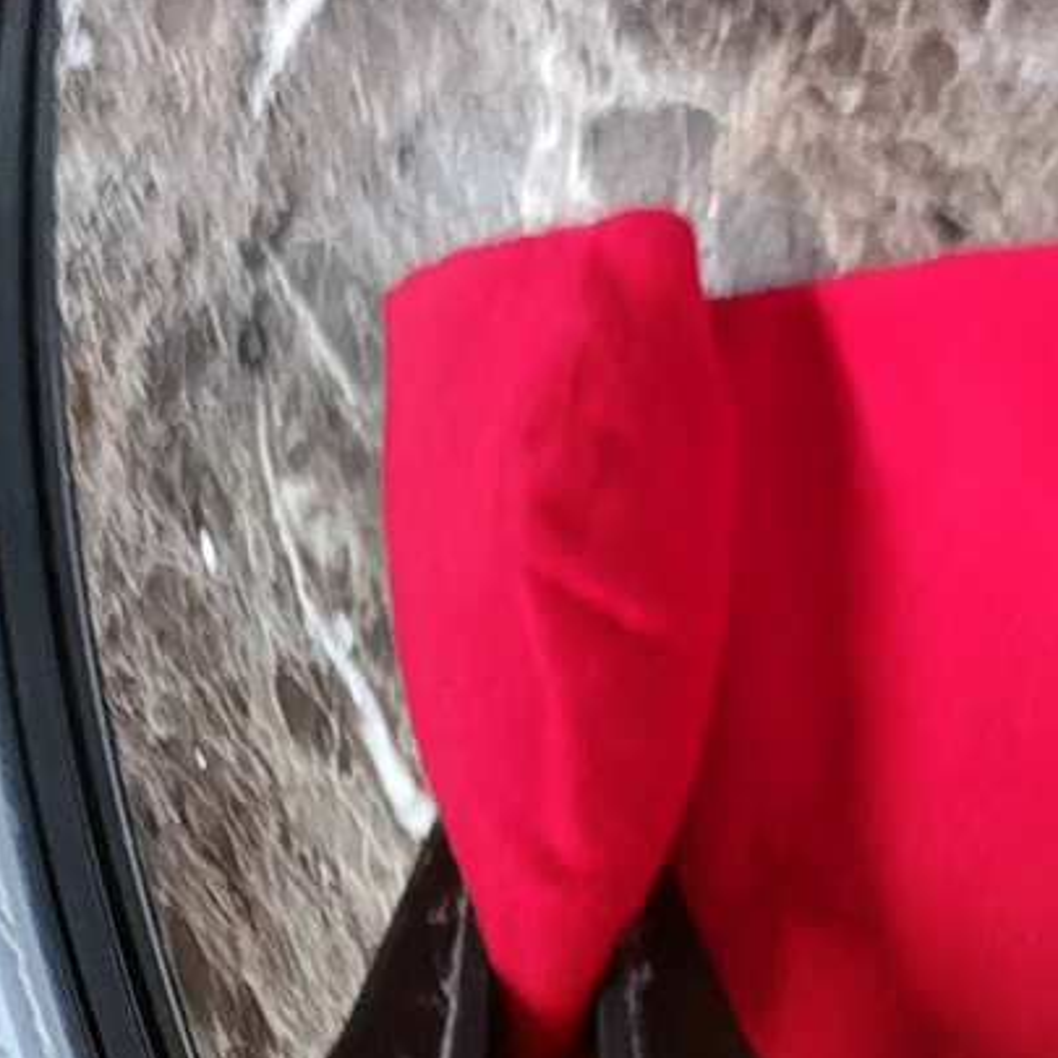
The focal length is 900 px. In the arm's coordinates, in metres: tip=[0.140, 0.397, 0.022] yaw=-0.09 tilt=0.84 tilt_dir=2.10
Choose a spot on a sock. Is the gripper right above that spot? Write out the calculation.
Sock: pixel (562, 583)
Where the gripper would land: (626, 814)
Error right in the picture ≈ 0.013 m, ignoring height (the point only appears left of the landing spot because of the viewpoint)
Error up in the picture ≈ 0.025 m
Picture right, in the arm's axes = (cos(yaw), sin(yaw)) = (cos(-0.09), sin(-0.09)) = (0.996, -0.090)
Picture up, in the arm's axes = (-sin(yaw), cos(yaw)) = (0.090, 0.996)
Move = error right · picture right + error up · picture up = 0.013 · (0.996, -0.090) + 0.025 · (0.090, 0.996) = (0.015, 0.024) m
Goal = tip + move = (0.140, 0.397) + (0.015, 0.024) = (0.155, 0.421) m
Distance to move = √(0.015² + 0.024²) = 0.028 m
Lined up (within 0.02 m)? 0.028 ≥ 0.02, so no
